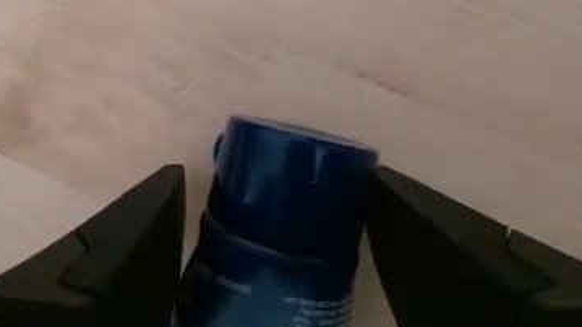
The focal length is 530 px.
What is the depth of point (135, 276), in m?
0.070
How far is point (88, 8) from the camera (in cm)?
12.1
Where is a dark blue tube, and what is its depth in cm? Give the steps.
Position in the image: (278, 251)
Endpoints: (193, 250), (353, 276)
Apparent size = √((353 - 193)² + (276 - 250)²) = 162 px
True size ≈ 3.0 cm
Depth = focal length · true size / apparent size = 530 · 3.0 / 162 = 9.8 cm
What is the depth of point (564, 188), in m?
0.110
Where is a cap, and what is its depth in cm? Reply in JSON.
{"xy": [292, 156], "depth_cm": 9.2}
